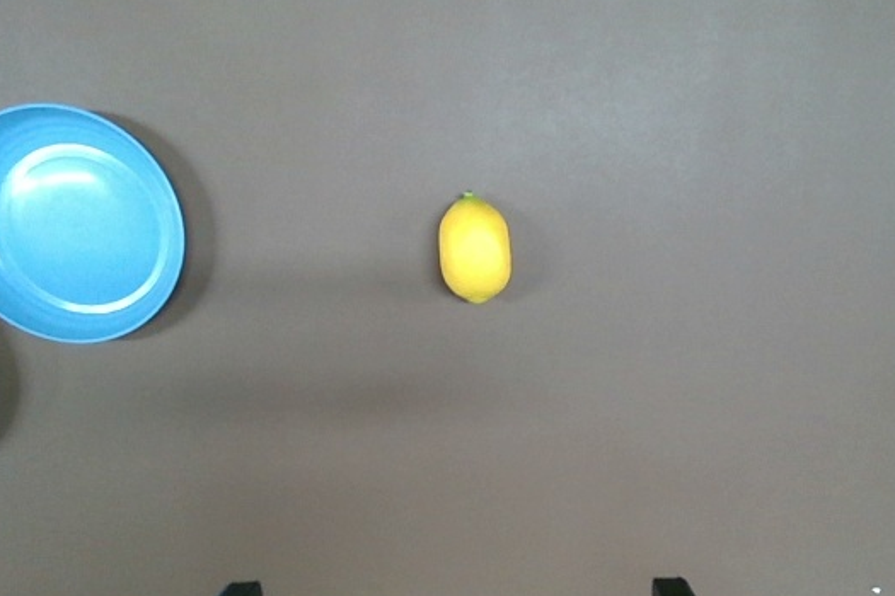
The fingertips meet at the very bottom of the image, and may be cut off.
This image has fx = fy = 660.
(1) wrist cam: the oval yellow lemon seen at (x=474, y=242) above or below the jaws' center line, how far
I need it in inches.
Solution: 4.0 in up.
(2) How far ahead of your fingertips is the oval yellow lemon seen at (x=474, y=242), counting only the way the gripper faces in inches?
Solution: Approx. 14.9 in.
